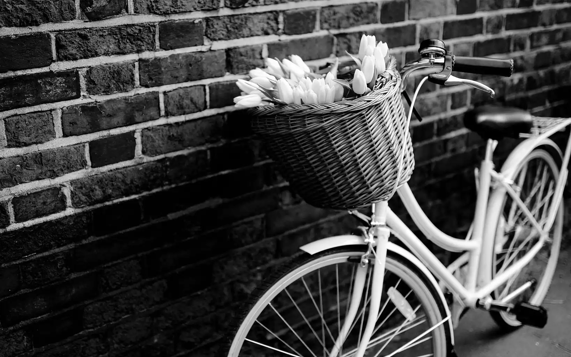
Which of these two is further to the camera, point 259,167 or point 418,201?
point 418,201

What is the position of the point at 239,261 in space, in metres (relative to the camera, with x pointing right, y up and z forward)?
(-0.17, -0.30, 2.02)

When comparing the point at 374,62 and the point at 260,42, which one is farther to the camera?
the point at 260,42

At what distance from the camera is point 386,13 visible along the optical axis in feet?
7.24

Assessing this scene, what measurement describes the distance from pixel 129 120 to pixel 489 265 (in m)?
1.50

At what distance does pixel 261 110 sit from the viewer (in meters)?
1.38

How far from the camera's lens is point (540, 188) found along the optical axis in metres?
2.80

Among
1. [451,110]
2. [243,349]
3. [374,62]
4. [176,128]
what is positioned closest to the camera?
[374,62]

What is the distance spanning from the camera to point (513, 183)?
8.05 feet

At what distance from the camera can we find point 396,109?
147 centimetres

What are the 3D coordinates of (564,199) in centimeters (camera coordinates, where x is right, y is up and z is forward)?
(170, -12, 344)

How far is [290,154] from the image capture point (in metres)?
1.43

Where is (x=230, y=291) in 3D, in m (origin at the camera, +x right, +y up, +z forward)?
(-0.20, -0.41, 2.03)

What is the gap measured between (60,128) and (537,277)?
2.45 metres

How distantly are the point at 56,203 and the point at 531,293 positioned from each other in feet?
7.41

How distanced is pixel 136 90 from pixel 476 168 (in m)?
1.52

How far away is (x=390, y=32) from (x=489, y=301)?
1128 millimetres

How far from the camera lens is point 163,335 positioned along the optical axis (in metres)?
1.89

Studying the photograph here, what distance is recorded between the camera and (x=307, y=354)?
235 centimetres

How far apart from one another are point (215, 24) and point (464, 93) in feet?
4.46

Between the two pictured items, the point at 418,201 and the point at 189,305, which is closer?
the point at 189,305

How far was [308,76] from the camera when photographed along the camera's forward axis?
5.15 feet

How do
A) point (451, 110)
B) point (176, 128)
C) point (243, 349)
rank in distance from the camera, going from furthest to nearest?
point (451, 110)
point (243, 349)
point (176, 128)
